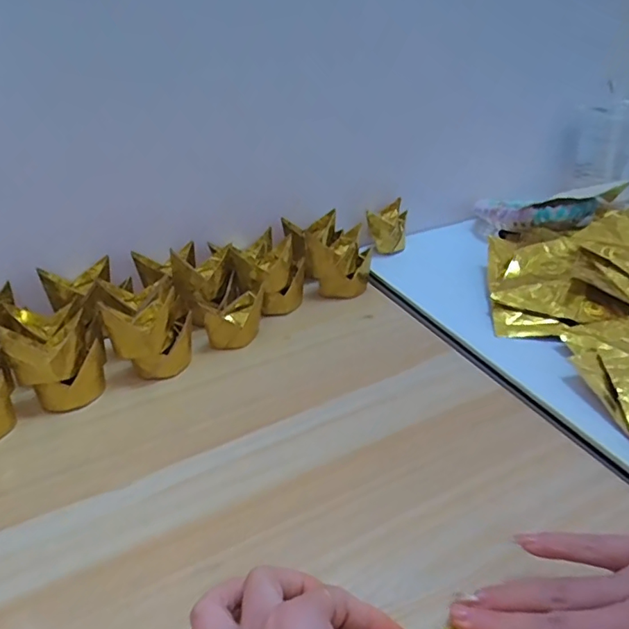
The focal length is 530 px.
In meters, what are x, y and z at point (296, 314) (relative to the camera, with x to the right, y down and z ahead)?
(-0.018, 0.000, 0.509)

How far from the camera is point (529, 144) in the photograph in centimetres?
66.4

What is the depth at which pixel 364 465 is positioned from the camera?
0.346 meters

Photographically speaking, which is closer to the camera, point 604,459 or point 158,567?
point 158,567

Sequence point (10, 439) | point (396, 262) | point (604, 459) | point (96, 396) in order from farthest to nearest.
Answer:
1. point (396, 262)
2. point (96, 396)
3. point (10, 439)
4. point (604, 459)

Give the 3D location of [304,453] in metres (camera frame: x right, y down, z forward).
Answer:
(-0.007, 0.093, 0.356)

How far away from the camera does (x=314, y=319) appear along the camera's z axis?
1.632ft

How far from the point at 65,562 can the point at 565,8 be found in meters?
0.476

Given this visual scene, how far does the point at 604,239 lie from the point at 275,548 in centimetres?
41.0

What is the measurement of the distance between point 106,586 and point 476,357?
305 mm

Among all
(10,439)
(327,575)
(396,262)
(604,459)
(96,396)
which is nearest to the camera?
(327,575)

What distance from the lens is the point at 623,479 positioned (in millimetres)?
325

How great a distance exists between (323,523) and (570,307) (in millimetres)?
284

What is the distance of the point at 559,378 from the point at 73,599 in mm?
348

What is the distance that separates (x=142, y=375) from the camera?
1.409ft

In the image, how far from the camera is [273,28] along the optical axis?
2.269 ft

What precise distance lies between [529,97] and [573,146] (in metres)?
0.117

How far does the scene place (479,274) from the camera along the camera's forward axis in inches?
21.17

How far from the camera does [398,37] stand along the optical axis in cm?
56.0

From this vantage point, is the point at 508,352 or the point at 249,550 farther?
the point at 508,352

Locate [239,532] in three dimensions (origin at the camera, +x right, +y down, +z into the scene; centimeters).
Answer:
(-4.4, 12.7, 30.6)

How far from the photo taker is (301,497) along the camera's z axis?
1.062ft
